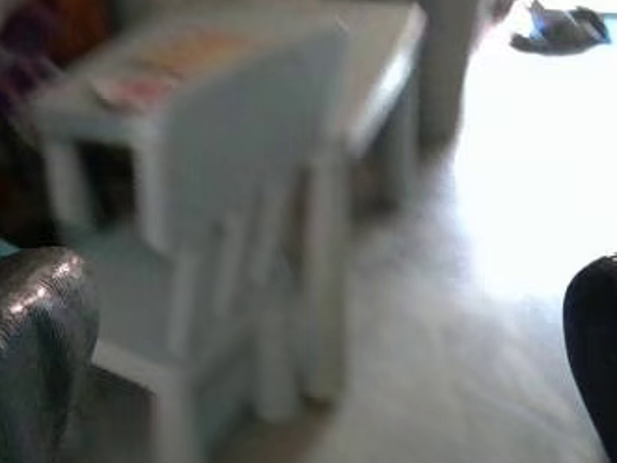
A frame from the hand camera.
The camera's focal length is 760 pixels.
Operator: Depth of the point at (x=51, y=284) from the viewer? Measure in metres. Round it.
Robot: around 0.09 metres
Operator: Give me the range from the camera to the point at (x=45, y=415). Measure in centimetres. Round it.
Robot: around 8 centimetres
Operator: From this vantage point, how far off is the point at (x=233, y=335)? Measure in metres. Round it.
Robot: around 0.96 metres
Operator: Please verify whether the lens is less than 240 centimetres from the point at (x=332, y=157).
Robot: yes
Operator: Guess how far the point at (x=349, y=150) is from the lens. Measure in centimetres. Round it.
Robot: around 102 centimetres
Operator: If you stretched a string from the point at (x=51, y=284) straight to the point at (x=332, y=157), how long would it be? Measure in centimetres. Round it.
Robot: around 93 centimetres
